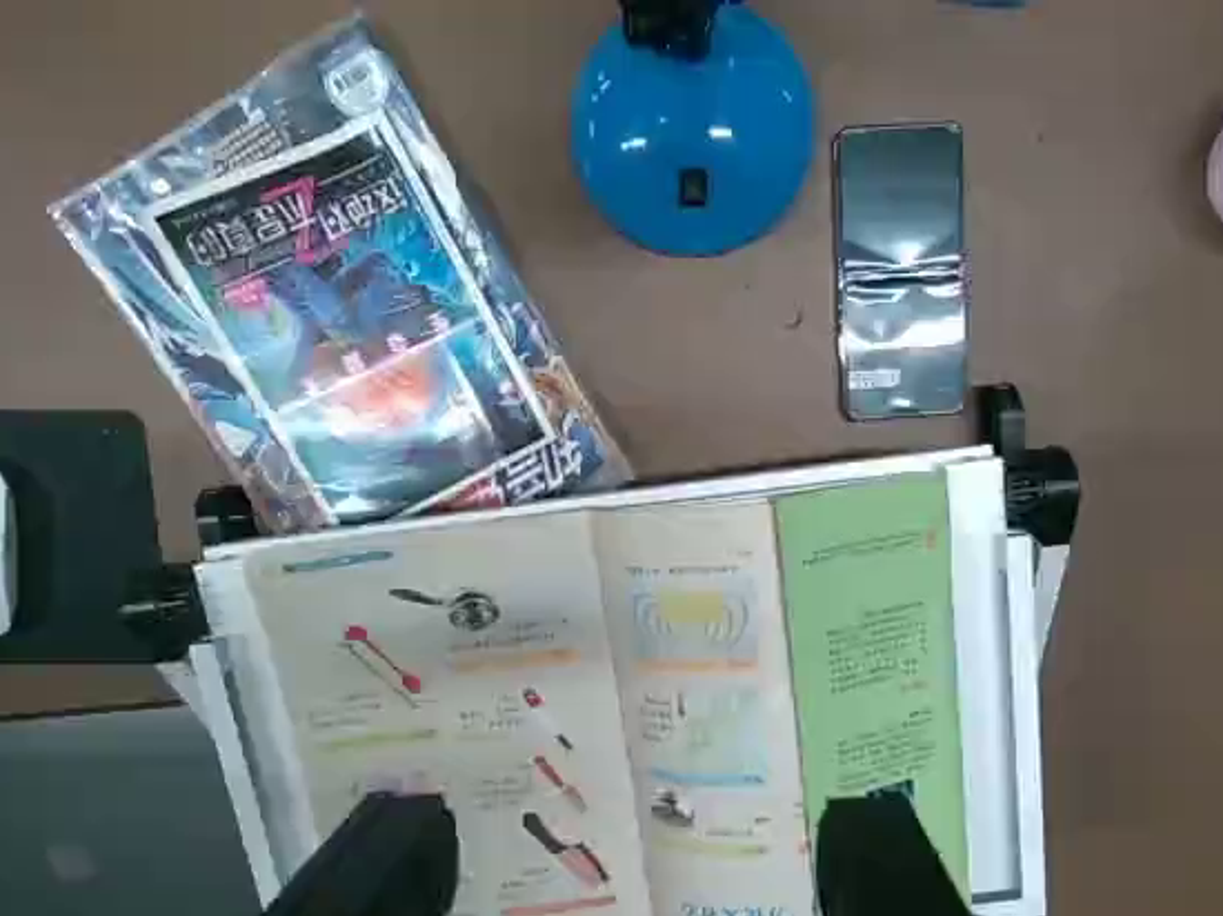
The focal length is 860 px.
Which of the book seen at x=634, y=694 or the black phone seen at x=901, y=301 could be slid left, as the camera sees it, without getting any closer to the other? the book
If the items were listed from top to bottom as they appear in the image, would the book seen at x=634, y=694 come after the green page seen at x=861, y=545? yes
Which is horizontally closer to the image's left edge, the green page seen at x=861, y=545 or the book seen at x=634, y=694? the book
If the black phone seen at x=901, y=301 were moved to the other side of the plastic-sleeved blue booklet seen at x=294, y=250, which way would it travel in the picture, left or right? left
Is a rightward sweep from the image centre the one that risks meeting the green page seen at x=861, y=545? yes
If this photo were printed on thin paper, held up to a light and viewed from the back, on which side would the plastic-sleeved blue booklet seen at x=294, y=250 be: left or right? right
